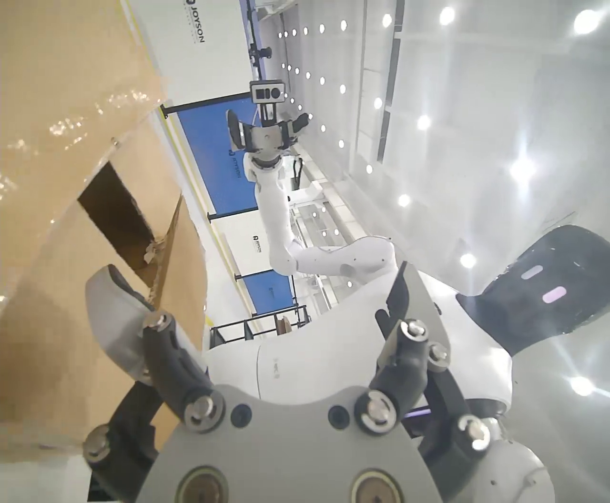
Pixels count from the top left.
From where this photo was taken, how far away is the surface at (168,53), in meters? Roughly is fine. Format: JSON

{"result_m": 2.1}

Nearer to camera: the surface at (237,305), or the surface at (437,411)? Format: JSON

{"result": "surface at (437,411)"}

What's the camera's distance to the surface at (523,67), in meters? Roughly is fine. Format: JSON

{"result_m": 2.9}

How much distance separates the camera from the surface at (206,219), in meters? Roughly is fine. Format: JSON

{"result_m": 3.4}

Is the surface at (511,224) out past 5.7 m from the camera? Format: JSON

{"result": false}

